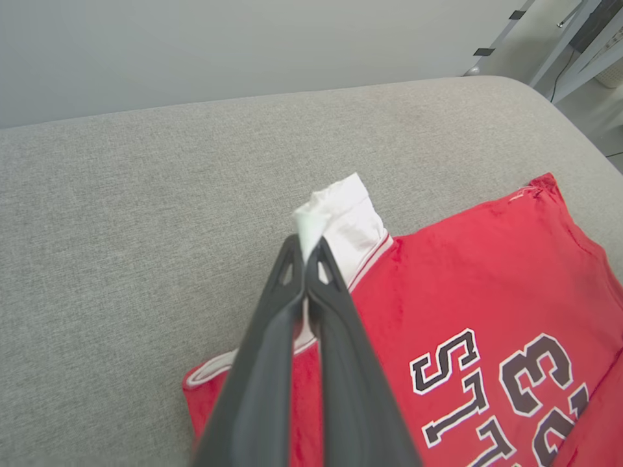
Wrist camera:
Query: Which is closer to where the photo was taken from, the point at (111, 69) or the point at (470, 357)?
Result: point at (470, 357)
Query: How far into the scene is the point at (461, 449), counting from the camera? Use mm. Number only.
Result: 216
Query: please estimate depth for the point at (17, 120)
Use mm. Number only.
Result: 422
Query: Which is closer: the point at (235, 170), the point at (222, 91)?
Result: point at (235, 170)
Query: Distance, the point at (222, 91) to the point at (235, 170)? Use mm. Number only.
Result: 342
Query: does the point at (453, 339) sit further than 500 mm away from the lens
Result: No
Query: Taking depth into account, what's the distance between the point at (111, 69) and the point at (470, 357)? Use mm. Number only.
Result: 553
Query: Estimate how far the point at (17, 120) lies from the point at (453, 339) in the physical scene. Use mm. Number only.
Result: 621
